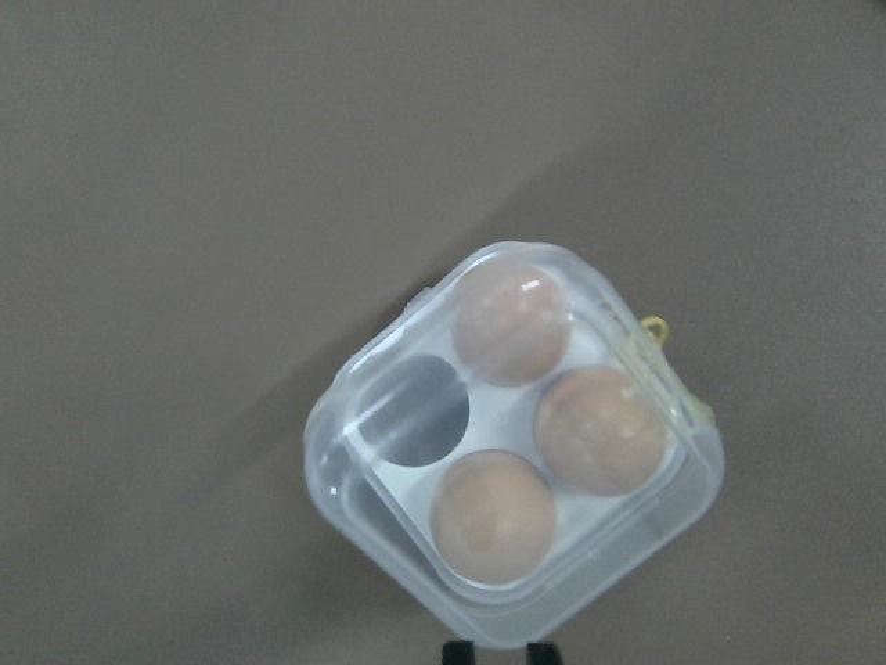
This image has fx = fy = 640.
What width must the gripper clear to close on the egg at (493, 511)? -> That'd be about 4.1 centimetres.
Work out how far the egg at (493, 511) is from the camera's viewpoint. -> About 20.5 centimetres.
